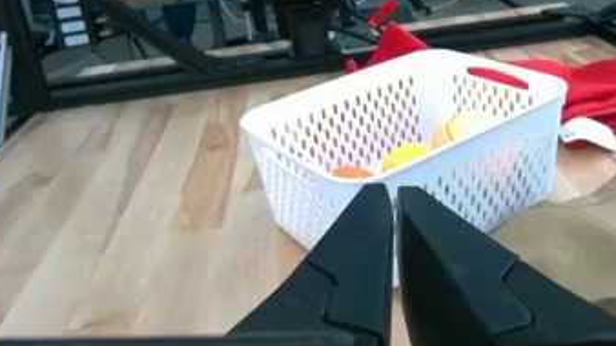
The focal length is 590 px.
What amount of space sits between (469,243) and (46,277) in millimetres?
415

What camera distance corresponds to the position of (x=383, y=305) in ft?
0.221

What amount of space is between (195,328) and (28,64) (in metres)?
0.518

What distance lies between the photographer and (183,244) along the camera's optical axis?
44.7 centimetres

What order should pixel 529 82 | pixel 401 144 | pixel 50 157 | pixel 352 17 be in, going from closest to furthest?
pixel 529 82 < pixel 401 144 < pixel 50 157 < pixel 352 17

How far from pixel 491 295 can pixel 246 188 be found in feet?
1.472

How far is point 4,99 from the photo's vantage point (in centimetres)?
70.0

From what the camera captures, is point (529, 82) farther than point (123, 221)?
No

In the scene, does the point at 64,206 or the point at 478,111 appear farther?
the point at 64,206

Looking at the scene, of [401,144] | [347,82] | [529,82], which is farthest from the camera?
[401,144]

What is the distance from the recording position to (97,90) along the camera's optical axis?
0.770 meters

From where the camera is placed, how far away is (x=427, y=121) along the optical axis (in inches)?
20.02

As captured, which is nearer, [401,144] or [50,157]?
[401,144]

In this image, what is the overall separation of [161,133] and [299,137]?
0.814ft

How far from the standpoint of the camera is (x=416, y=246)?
85mm

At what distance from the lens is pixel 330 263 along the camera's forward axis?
0.251 feet

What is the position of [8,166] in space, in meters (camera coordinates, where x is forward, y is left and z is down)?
(0.625, 0.303, -0.008)

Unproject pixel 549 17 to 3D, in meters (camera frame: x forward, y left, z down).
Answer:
(0.768, -0.329, -0.212)

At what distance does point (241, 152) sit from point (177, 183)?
6.9cm

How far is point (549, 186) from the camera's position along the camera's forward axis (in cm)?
40.5

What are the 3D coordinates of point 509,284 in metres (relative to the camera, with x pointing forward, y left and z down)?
(0.068, -0.023, 0.013)

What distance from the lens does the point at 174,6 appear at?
1.702 m

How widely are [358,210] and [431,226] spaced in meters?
0.013
